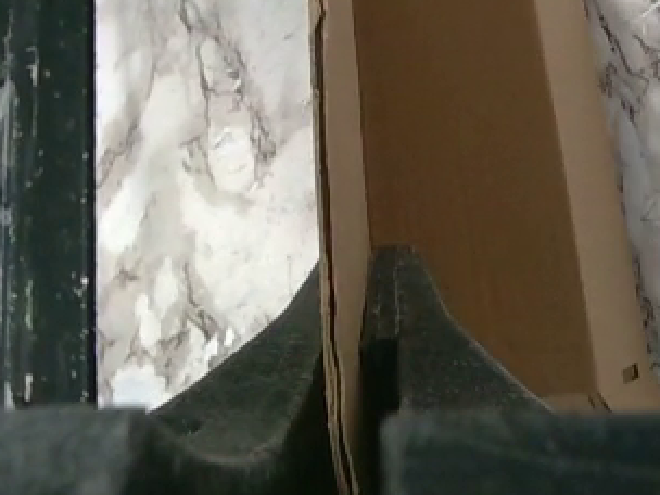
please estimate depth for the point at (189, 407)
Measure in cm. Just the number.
8.2
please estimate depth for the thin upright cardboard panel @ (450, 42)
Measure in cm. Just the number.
20.1
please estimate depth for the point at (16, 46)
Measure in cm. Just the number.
52.4
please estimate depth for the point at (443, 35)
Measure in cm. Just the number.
20.2
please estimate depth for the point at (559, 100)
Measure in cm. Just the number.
19.4
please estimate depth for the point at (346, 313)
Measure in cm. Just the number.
10.5
